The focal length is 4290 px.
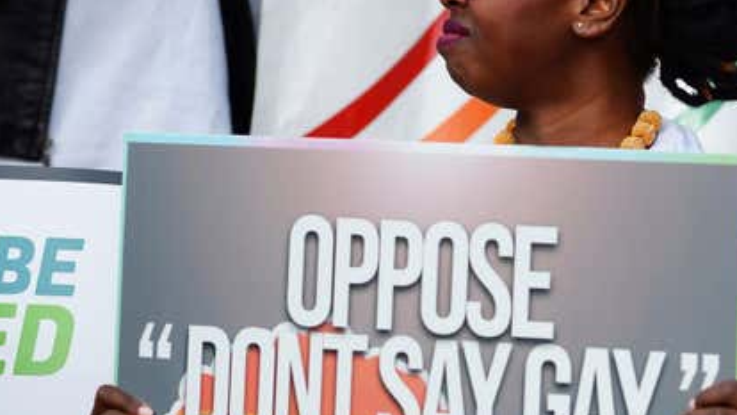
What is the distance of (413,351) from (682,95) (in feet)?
3.45

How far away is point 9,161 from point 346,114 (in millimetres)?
699

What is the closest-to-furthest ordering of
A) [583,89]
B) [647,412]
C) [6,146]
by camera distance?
[647,412] → [583,89] → [6,146]

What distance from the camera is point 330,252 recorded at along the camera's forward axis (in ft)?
16.7

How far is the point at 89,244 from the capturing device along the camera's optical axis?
238 inches

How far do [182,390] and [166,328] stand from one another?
8cm

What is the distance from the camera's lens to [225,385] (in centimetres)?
510

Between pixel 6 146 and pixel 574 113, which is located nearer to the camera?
pixel 574 113

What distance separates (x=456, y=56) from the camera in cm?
574

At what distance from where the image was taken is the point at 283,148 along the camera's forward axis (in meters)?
5.15

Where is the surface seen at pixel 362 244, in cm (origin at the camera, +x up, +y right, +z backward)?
(-4, -1, -509)

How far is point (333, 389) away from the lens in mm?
5097

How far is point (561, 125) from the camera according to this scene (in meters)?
5.87

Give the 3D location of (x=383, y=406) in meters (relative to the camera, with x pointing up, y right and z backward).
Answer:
(-0.24, 0.02, -5.08)

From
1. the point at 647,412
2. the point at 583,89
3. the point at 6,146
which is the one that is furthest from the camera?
the point at 6,146

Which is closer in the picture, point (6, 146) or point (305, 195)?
point (305, 195)

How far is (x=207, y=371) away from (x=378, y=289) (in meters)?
0.23

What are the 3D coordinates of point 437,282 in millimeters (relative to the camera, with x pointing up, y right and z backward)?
(-88, 81, -5055)

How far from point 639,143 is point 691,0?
0.69ft

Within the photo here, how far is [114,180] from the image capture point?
6.09 m

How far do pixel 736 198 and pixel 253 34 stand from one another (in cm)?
421

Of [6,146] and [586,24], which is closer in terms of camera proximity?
[586,24]

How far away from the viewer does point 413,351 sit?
16.6ft
